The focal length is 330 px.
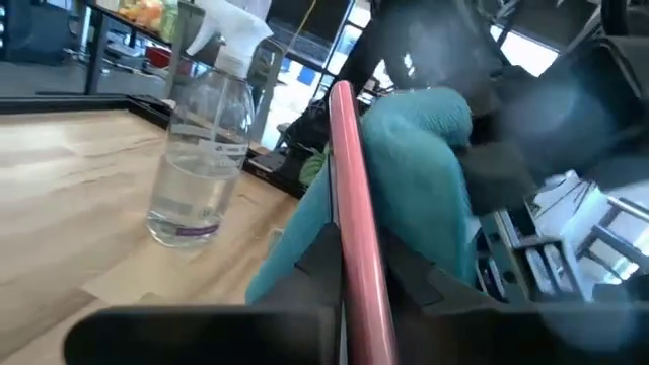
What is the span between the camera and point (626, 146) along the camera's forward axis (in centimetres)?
14.4

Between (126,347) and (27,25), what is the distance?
166.70 inches

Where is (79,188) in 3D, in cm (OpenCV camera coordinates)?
(-29.5, 0.2, 38.8)

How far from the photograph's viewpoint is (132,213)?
386mm

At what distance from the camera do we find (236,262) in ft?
1.270

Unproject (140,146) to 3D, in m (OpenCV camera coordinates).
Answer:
(-0.312, -0.066, 0.546)

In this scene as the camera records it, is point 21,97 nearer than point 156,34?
Yes

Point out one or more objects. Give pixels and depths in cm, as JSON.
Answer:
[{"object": "thin pink-edged slab", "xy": [350, 233], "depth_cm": 8.9}]

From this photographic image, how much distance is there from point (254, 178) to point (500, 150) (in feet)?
1.672

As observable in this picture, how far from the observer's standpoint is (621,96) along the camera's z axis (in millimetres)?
142

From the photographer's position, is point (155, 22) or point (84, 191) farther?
point (155, 22)

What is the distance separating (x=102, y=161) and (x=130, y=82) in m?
3.548

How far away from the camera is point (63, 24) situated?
321.2cm

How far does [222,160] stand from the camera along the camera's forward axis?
0.342 metres

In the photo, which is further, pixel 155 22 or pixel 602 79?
pixel 155 22

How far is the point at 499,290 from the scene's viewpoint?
16.8cm

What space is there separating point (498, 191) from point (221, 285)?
11.34 inches

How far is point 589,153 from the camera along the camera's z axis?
5.91 inches
